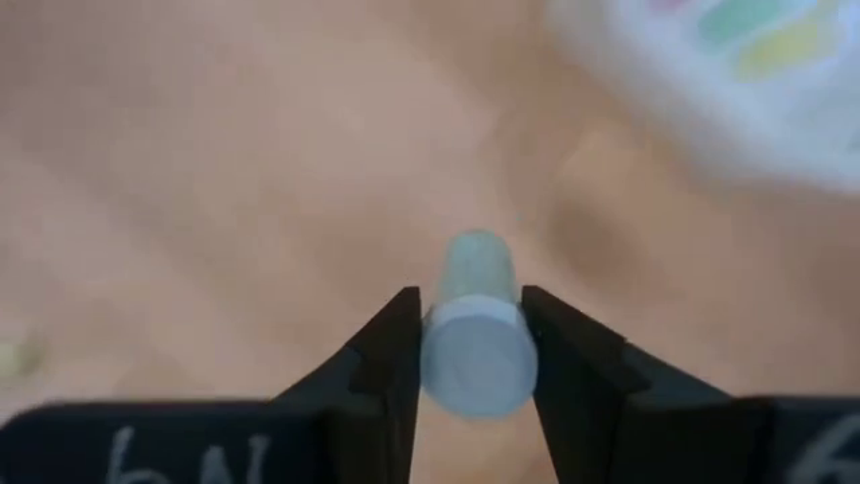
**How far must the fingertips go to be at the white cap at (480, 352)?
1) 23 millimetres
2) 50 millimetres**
1

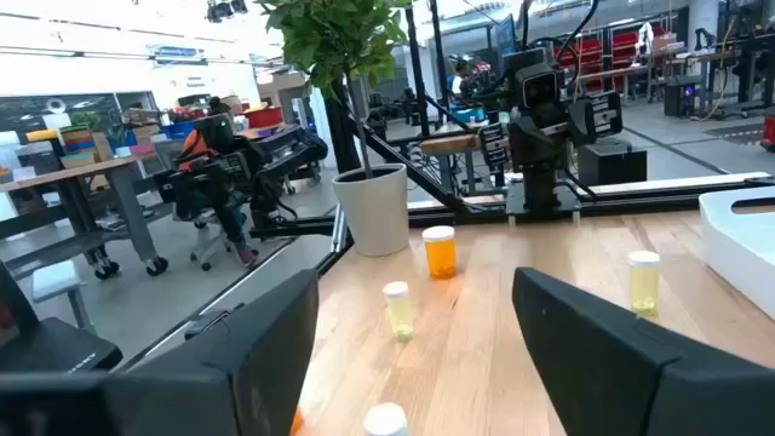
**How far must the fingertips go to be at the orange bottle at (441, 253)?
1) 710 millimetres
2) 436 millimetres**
2

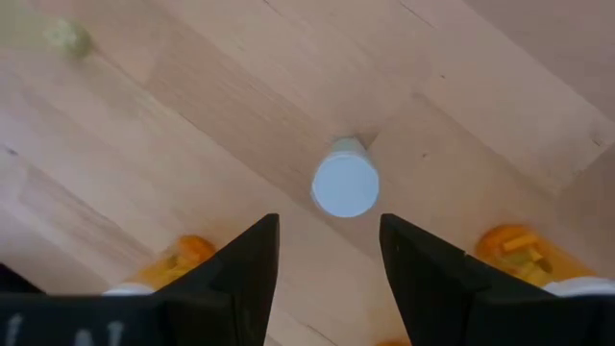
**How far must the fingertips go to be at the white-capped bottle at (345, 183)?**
17 millimetres

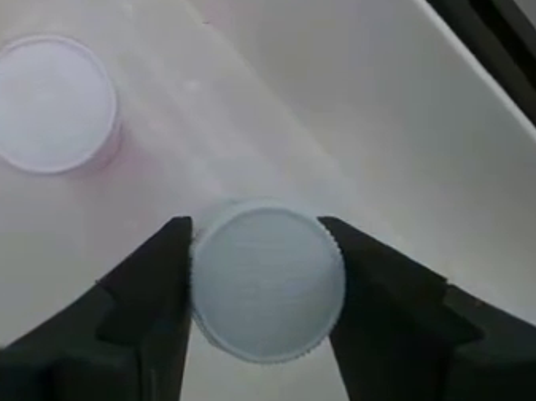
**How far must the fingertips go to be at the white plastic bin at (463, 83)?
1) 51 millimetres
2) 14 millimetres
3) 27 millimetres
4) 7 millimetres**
1

